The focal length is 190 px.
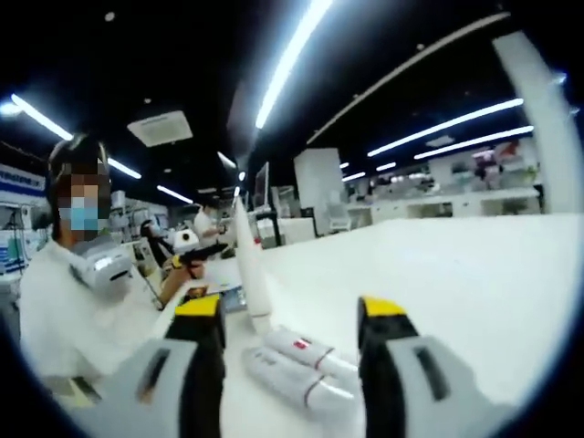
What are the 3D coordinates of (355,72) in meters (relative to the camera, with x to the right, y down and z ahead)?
(0.946, -2.086, 2.078)

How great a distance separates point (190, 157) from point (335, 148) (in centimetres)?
389.9

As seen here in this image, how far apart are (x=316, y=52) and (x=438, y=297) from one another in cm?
261.8

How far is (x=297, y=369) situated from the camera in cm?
12.4

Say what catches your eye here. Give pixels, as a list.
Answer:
- seated person [78, 283]

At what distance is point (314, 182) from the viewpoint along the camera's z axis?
4.857 meters

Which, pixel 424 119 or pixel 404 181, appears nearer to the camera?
pixel 424 119

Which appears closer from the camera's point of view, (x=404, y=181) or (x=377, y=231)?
(x=377, y=231)

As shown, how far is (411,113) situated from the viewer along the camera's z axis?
3.066 m

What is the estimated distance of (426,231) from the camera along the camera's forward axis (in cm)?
59.8

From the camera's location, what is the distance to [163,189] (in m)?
5.053

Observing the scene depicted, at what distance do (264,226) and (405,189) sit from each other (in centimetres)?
421.5

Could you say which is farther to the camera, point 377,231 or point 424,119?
point 424,119

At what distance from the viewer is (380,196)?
4.856 meters

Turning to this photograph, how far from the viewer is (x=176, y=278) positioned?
48.6 centimetres

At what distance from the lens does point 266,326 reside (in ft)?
0.717

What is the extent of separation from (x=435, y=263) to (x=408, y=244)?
0.673 ft

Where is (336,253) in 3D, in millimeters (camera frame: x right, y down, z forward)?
(147, 118, 593)
